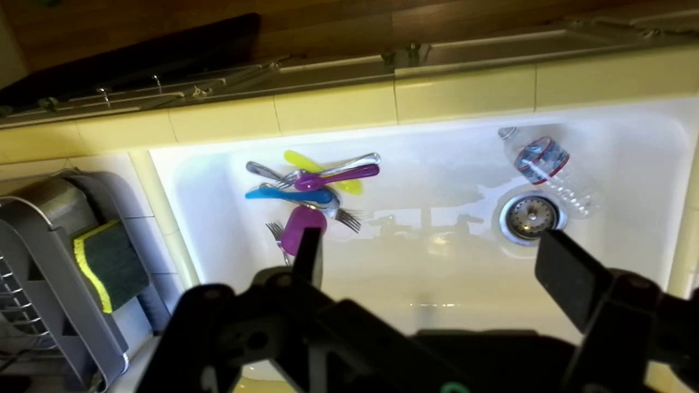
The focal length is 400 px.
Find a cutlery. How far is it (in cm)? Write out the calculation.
Location: (309, 183)
Opposite edges: (293, 184), (379, 172)
Size in the image = sqrt((379 - 293)^2 + (184 - 172)^2) = 87 px
Physical size: about 15.9 cm
Depth = focal length * physical size / size in the image = 400 * 15.9 / 87 = 73.1 cm
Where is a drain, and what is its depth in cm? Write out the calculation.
Location: (530, 214)
Opposite edges: (503, 234), (554, 202)
Size in the image = sqrt((554 - 503)^2 + (234 - 202)^2) = 60 px
Physical size: about 9.8 cm
Depth = focal length * physical size / size in the image = 400 * 9.8 / 60 = 65.3 cm
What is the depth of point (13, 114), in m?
0.763
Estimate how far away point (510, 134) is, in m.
0.622
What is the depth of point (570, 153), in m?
0.603
